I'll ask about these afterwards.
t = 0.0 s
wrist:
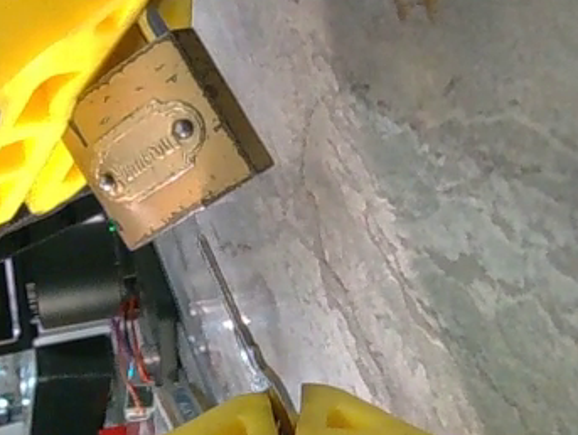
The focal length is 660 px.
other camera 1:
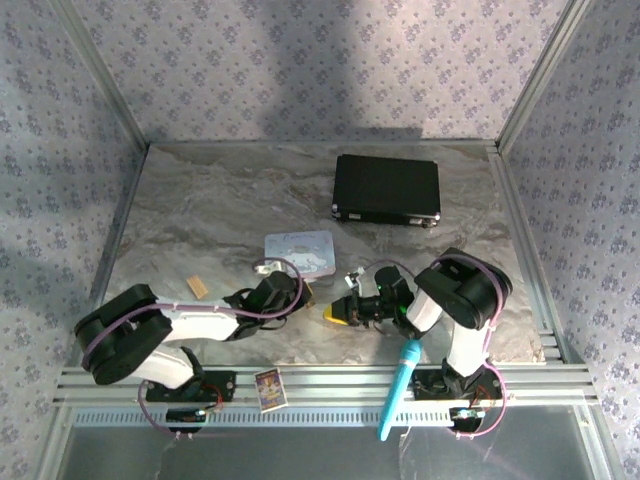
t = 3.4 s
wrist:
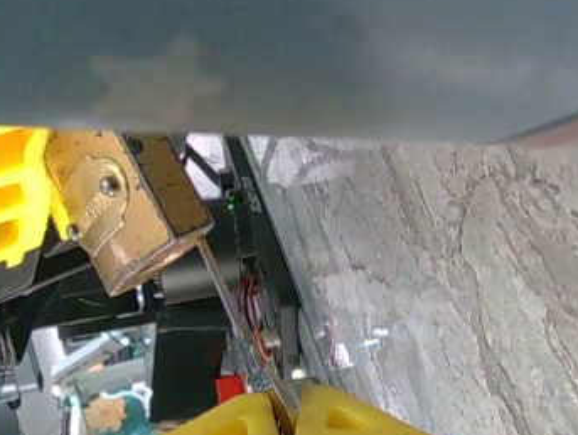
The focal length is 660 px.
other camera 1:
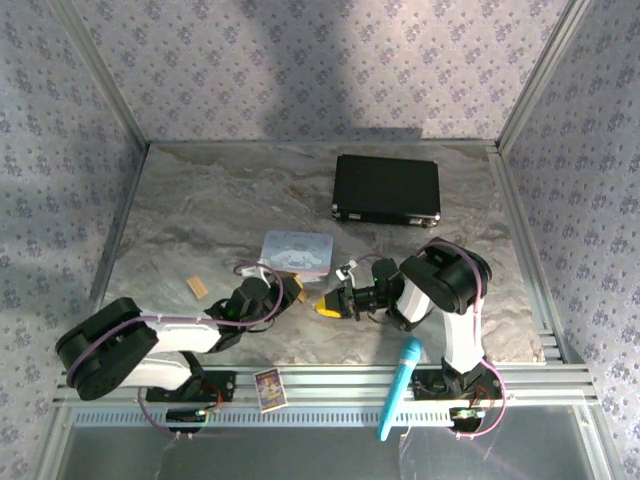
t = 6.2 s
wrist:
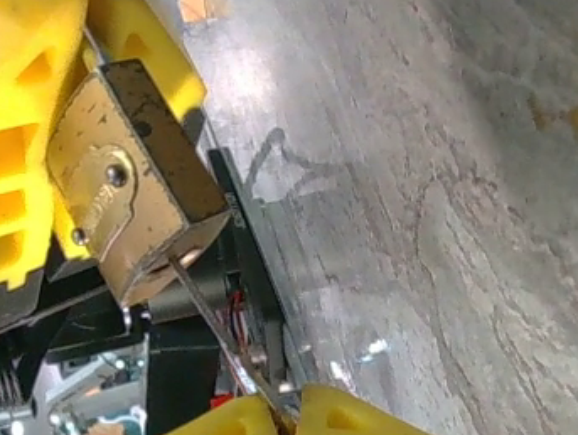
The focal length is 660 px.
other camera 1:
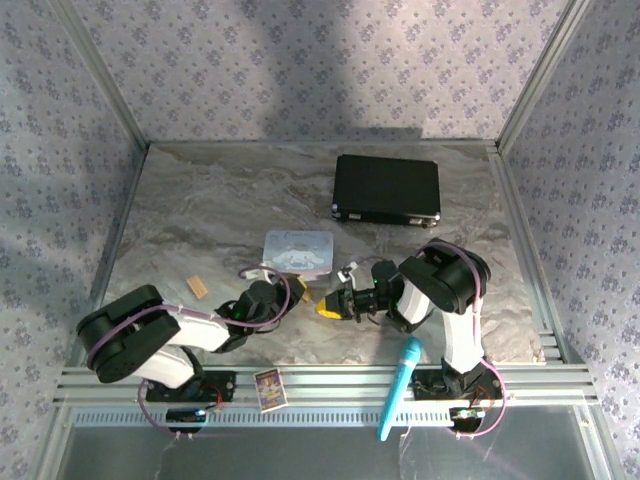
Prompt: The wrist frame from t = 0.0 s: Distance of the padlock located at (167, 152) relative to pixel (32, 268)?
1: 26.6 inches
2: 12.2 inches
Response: 2: 12.2 inches

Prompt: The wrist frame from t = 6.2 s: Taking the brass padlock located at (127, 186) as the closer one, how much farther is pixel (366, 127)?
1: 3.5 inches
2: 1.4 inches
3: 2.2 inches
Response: 3: 2.2 inches

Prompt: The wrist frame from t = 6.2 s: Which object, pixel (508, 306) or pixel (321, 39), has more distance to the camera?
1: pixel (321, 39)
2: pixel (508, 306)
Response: 1: pixel (321, 39)

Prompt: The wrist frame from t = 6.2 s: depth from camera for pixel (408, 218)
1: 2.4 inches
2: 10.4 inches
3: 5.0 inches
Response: 3: 5.0 inches

